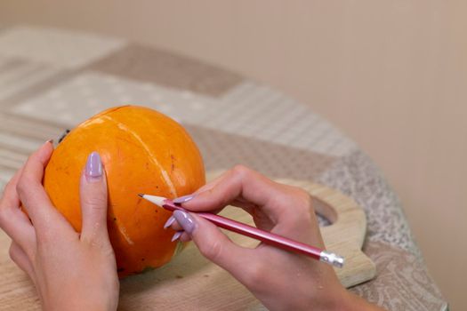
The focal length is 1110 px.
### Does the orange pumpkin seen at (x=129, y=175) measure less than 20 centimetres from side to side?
yes

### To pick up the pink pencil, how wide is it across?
about 0.8 centimetres

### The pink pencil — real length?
about 16.1 centimetres

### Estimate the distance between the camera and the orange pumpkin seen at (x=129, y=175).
about 92.2 centimetres

